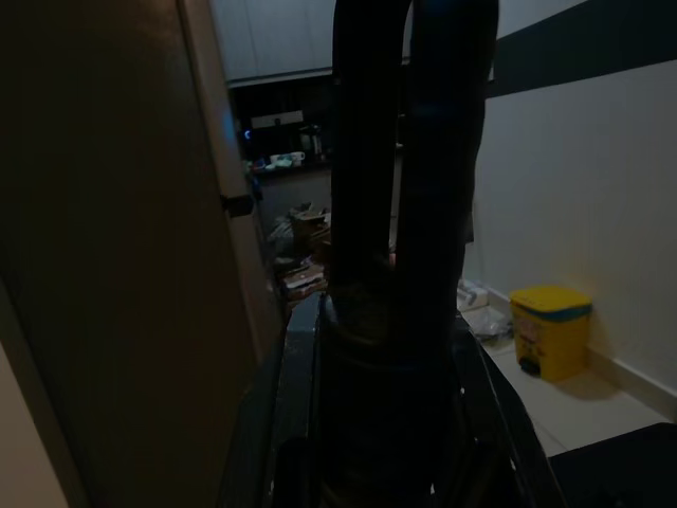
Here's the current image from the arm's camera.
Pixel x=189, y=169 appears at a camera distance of 86 cm.
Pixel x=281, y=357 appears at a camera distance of 8 cm.
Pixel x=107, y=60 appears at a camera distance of 78 cm.
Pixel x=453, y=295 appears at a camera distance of 7 cm.
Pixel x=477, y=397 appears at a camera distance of 7 cm.
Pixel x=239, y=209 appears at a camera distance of 90 cm.
